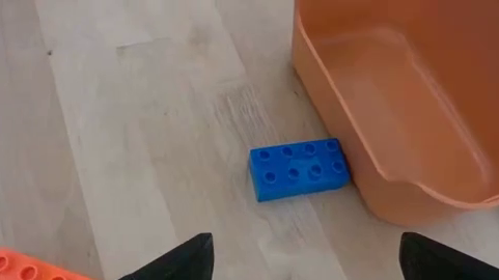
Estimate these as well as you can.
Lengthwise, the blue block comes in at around 2.6 inches.
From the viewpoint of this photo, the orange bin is 10.9 inches away.
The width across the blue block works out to 1.4 inches.
